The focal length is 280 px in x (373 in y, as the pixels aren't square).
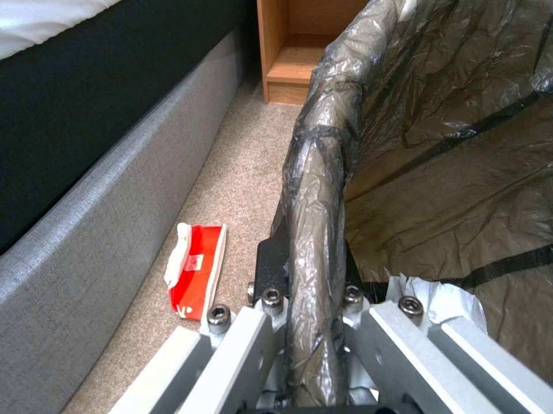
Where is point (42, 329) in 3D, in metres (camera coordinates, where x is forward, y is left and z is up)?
(0.395, 0.330, -0.127)

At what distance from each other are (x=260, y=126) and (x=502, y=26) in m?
0.659

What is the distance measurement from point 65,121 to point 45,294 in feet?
0.614

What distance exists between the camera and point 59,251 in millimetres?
403

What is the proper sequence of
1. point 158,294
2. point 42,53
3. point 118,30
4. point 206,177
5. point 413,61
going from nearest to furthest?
1. point 413,61
2. point 42,53
3. point 118,30
4. point 158,294
5. point 206,177

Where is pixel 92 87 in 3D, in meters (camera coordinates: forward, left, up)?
(0.431, 0.283, 0.142)

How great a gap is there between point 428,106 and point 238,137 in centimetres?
61.9

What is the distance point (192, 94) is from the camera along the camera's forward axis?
0.636m

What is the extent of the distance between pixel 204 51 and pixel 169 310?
436 millimetres

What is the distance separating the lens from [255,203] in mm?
640

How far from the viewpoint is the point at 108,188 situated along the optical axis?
1.509 ft

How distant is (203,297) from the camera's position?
0.508 metres

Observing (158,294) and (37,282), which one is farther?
(158,294)

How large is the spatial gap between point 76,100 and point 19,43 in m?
0.080

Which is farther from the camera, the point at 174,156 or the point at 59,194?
the point at 174,156

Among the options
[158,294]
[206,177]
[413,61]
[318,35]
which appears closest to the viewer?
[413,61]

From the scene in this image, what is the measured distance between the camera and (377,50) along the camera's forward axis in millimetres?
133

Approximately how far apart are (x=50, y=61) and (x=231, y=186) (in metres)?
0.376

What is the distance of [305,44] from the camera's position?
93.8 cm

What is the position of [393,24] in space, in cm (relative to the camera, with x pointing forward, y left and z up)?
(14.0, -5.9, 7.0)

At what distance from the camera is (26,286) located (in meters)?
0.371

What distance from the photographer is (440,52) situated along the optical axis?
17.2 cm

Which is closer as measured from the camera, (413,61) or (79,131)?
(413,61)
